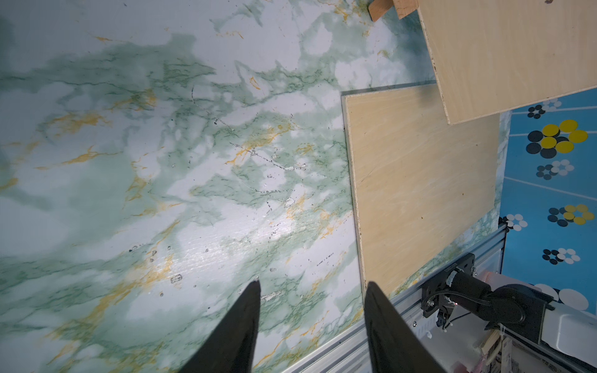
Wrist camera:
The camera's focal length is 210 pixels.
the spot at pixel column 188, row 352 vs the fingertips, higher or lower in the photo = lower
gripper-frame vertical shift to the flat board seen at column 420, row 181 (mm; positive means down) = 82
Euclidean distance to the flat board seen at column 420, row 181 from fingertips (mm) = 327
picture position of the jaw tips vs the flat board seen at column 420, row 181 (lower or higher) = lower
